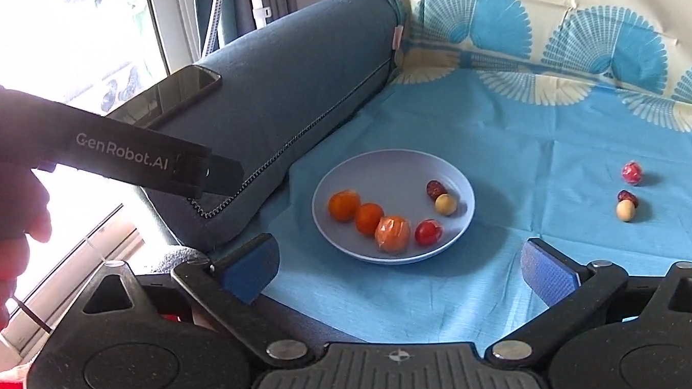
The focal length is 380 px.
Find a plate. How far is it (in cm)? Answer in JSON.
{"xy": [391, 177], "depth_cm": 51.7}
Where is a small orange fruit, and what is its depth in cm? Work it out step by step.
Position in the image: (343, 205)
Edges: (344, 190), (344, 222)
Apparent span = 222 - 190 = 32 px
Actual span ≈ 3.8 cm
Distance from the camera = focal length × actual span / apparent span = 380 × 3.8 / 32 = 45.1 cm
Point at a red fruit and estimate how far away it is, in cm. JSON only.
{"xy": [428, 232], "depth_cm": 41.4}
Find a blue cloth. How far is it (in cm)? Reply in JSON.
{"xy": [541, 168], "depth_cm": 53.3}
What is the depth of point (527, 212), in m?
0.47
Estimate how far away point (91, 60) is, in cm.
144.6
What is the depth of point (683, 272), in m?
0.07
